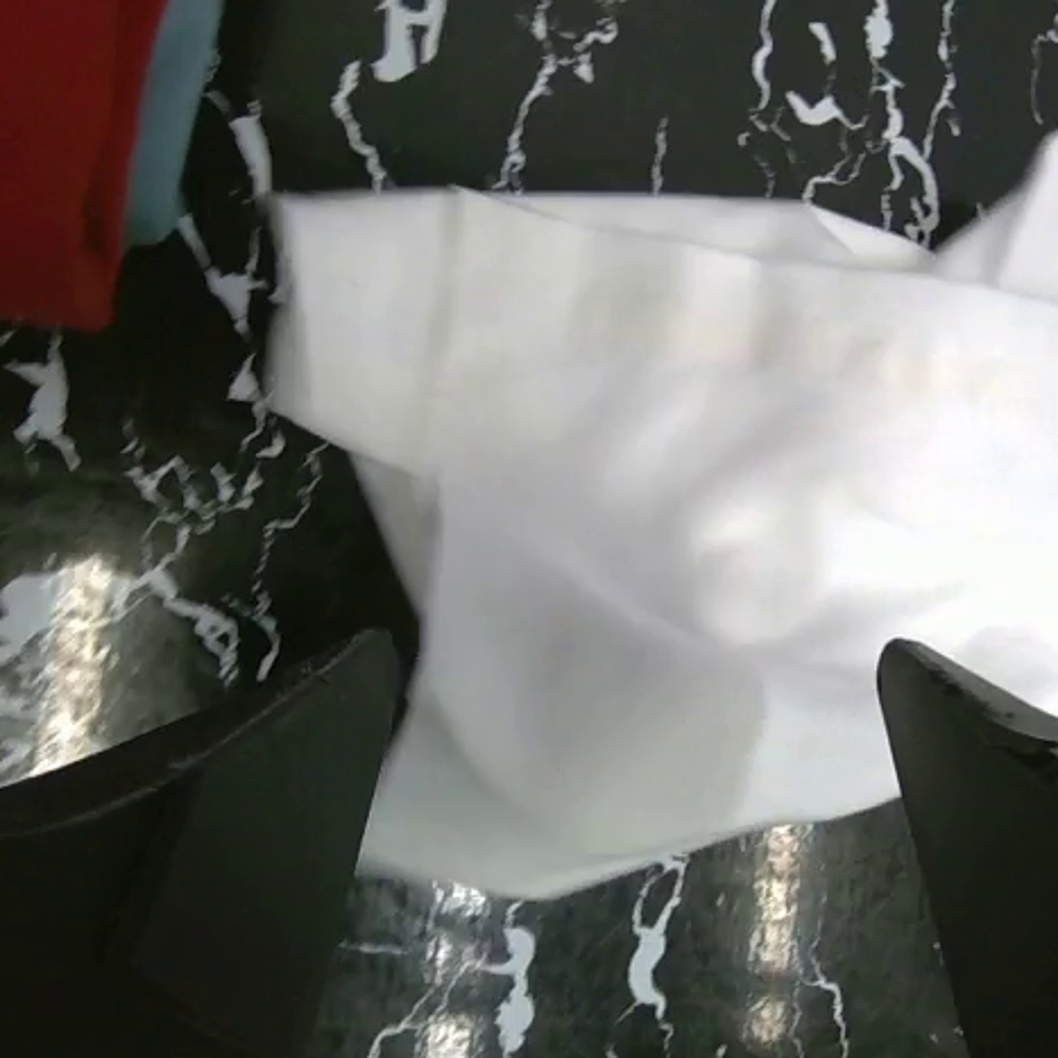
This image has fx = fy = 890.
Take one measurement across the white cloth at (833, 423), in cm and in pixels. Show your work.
Real span ≈ 15.1 cm
Endpoints: (814, 210), (868, 805)
Apparent span = √((868 − 814)² + (805 − 210)²) = 597 px
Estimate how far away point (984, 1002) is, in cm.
10.5
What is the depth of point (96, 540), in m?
0.17
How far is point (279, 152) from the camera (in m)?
0.19
